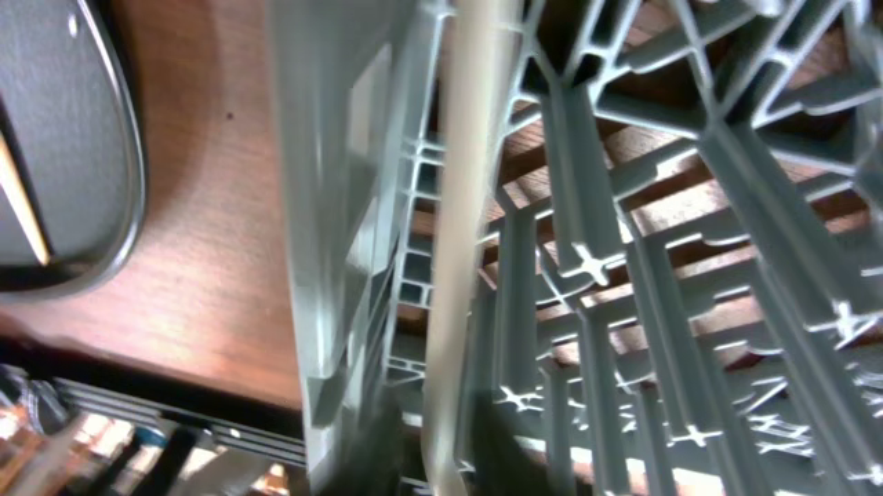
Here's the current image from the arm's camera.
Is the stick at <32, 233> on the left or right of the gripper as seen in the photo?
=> left
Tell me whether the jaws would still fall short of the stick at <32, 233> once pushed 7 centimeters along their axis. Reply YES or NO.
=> YES
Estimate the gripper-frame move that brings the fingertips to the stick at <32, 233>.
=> left: 23.2 centimeters, then down: 2.6 centimeters, then forward: 16.0 centimeters
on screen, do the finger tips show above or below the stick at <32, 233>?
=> below
